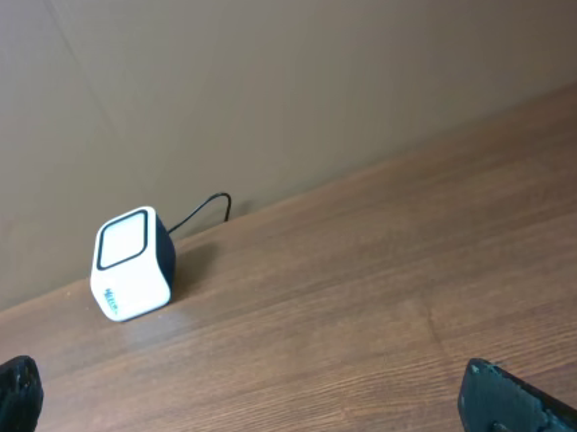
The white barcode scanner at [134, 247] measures 10.8 cm across.
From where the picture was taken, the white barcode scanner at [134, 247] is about 52.2 cm away.
